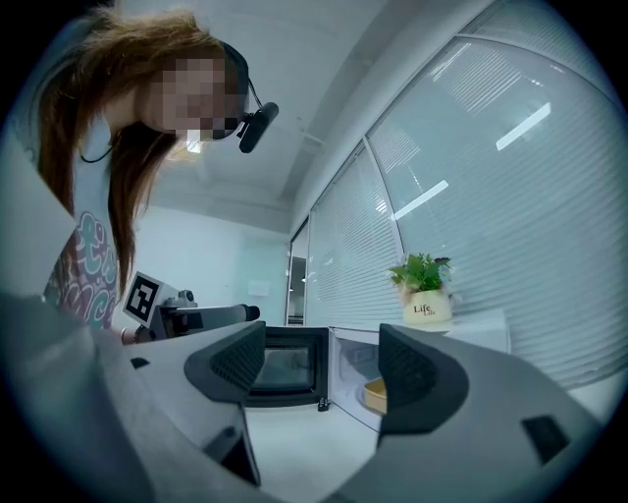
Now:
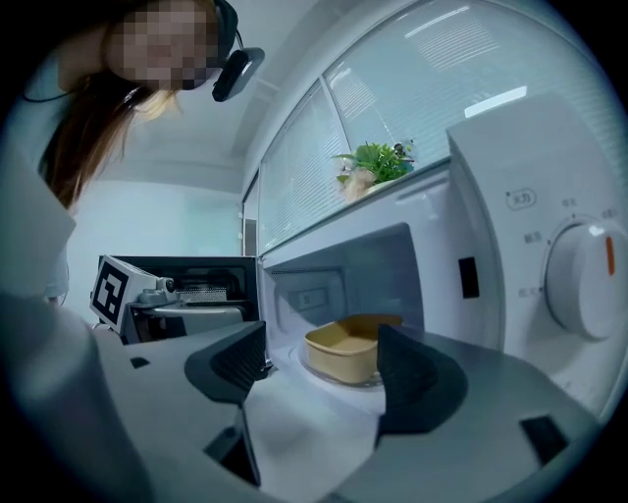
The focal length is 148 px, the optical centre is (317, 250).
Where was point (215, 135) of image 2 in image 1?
[267, 180]
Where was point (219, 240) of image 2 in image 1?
[267, 275]
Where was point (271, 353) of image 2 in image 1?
[332, 393]
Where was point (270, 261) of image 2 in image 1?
[342, 335]
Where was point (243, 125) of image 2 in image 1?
[292, 172]
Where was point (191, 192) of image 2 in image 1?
[245, 229]
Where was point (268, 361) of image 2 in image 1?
[329, 398]
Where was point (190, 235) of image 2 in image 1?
[242, 268]
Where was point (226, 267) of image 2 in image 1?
[309, 335]
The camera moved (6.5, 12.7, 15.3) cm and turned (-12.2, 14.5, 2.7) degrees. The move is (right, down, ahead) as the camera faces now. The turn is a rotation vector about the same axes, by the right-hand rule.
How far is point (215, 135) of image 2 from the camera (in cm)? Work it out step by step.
Match in image 1: (267, 180)
Lens distortion: too large to triangulate
Depth by eye ≈ 177.6 cm
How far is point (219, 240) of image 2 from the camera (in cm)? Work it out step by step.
Match in image 1: (267, 275)
Lens distortion: too large to triangulate
Depth by eye ≈ 184.7 cm
